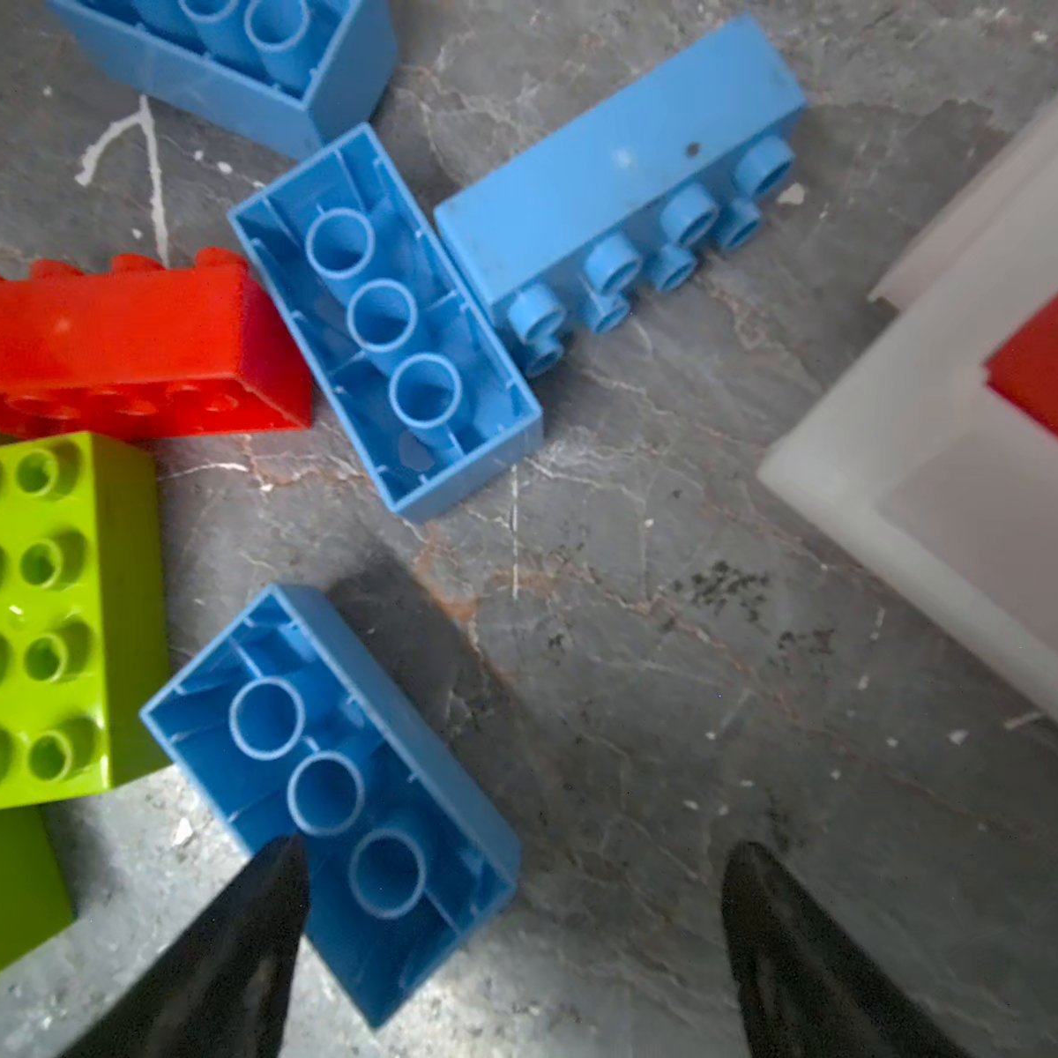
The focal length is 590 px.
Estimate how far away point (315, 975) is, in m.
0.119
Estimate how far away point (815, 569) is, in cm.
12.2
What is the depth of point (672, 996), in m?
0.115
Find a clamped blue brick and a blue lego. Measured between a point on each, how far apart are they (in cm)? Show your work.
Clamped blue brick: pixel (597, 214), depth ≈ 10.0 cm
Blue lego: pixel (274, 68), depth ≈ 12.1 cm
Difference across the image ≈ 7.4 cm
Depth difference = 12.1 − 10.0 = 2.1 cm
Straight-line distance = √(difference across the image² + depth difference²) = √(7.4² + 2.1²) = 7.7 cm
